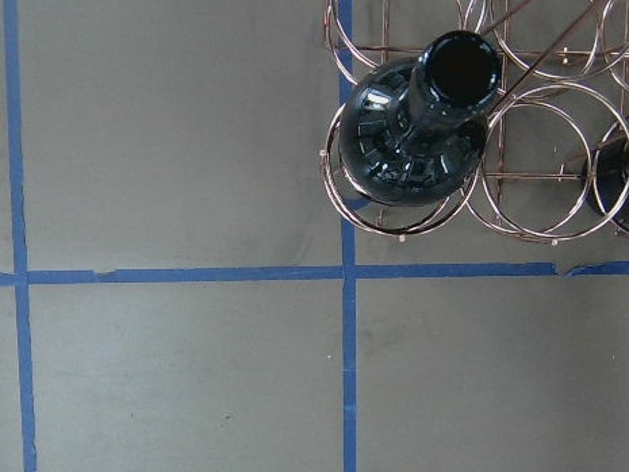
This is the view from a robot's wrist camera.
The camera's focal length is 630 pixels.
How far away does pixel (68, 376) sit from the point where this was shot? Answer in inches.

18.5 inches or so.

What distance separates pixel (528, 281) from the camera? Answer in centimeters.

Somewhere near 46.2 centimeters.

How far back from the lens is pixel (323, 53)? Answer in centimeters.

About 45.9 centimeters.

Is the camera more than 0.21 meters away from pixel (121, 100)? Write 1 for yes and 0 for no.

1

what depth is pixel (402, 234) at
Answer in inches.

Around 15.7 inches.

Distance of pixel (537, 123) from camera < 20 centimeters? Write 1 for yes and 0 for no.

0

